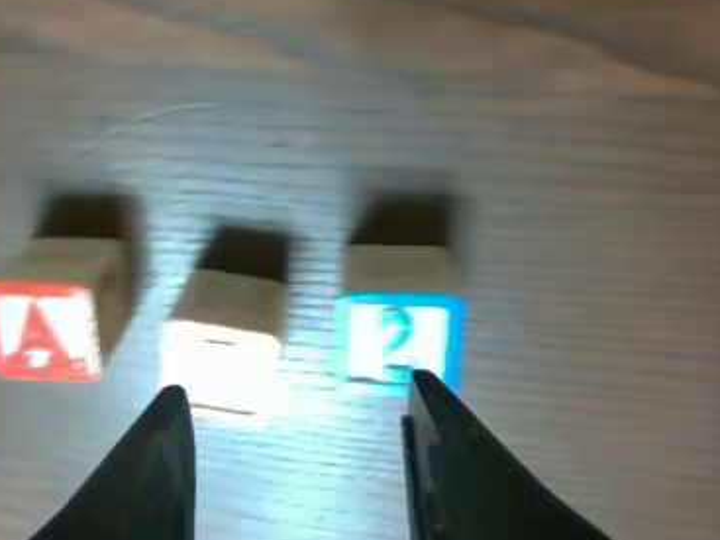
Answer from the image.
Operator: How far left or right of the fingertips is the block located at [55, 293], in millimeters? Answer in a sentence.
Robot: The left/right gap between the gripper fingers and the block located at [55, 293] measures 59 millimeters to the left.
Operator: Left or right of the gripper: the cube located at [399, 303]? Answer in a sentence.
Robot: To reach the cube located at [399, 303], the hand has to go right.
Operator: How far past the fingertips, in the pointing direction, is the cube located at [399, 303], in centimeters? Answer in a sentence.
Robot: The remaining forward travel before the fingers are even with the cube located at [399, 303] is 5.9 centimeters.
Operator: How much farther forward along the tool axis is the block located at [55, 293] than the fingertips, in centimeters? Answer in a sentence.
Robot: The fingertips would draw even with the block located at [55, 293] after a forward move of 6.7 centimeters.
